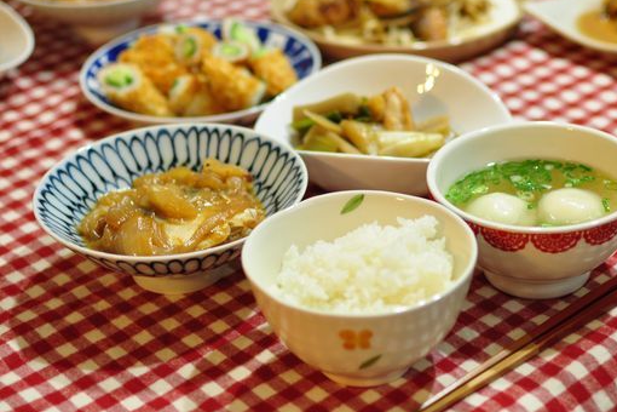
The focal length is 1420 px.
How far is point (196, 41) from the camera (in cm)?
94.0
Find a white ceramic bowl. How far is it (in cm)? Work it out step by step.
Location: (157, 158)
Edges: (34, 211), (305, 172)
Size in pixels = sqrt((305 - 34)**2 + (211 - 172)**2) = 274 px
True size ~ 15.3 cm
Depth = focal length * true size / size in pixels = 1420 * 15.3 / 274 = 79.3 cm
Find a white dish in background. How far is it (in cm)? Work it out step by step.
Location: (376, 79)
Edges: (260, 132), (497, 96)
Size in pixels = sqrt((497 - 260)**2 + (132 - 96)**2) = 240 px
True size ~ 15.0 cm
Depth = focal length * true size / size in pixels = 1420 * 15.0 / 240 = 88.8 cm
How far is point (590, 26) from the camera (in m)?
1.02
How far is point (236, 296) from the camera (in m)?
0.76
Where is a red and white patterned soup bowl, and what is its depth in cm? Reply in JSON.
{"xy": [543, 245], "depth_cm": 69.7}
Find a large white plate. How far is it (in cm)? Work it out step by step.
Location: (450, 49)
Edges: (271, 5), (520, 15)
Size in pixels = sqrt((520 - 271)**2 + (15 - 5)**2) = 249 px
True size ~ 18.6 cm
Depth = focal length * true size / size in pixels = 1420 * 18.6 / 249 = 106.1 cm
